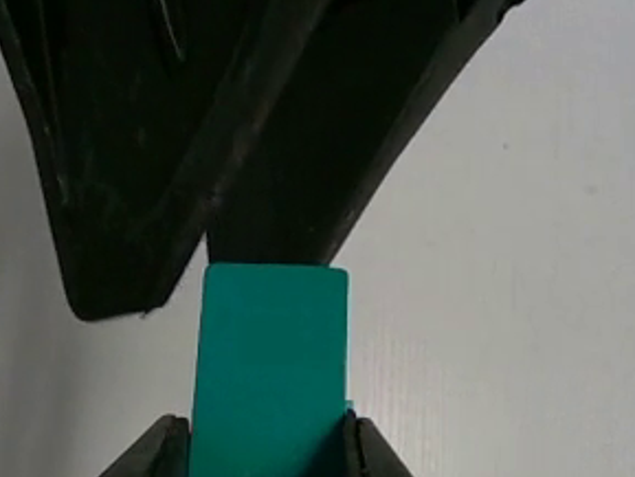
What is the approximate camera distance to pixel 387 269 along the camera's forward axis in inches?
16.98

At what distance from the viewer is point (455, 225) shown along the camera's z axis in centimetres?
44.9

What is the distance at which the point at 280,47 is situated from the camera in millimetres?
113

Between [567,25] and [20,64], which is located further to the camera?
[567,25]

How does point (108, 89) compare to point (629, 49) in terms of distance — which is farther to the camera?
point (629, 49)

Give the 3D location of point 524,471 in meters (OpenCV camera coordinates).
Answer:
(0.099, 0.111, 0.402)

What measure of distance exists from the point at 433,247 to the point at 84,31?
334mm

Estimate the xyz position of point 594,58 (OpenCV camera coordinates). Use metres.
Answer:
(0.158, -0.102, 0.509)

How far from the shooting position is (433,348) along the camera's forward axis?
41.9 cm

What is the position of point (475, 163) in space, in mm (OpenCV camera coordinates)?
(84, -38, 466)

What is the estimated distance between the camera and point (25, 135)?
0.425m

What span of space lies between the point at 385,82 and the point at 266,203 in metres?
0.030

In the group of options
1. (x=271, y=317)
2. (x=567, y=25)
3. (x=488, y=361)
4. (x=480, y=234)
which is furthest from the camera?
(x=567, y=25)

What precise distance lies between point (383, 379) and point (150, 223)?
1.002 ft

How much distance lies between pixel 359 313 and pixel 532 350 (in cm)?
9.0

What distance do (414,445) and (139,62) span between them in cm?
31.3

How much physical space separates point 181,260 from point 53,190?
0.021 meters

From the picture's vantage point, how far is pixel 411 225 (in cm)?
44.4

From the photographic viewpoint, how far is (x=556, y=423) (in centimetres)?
41.6

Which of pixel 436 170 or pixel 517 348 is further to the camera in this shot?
pixel 436 170

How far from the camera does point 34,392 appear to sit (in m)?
0.375

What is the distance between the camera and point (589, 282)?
450mm

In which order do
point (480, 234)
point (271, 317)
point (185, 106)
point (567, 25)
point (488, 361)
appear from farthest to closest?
1. point (567, 25)
2. point (480, 234)
3. point (488, 361)
4. point (271, 317)
5. point (185, 106)
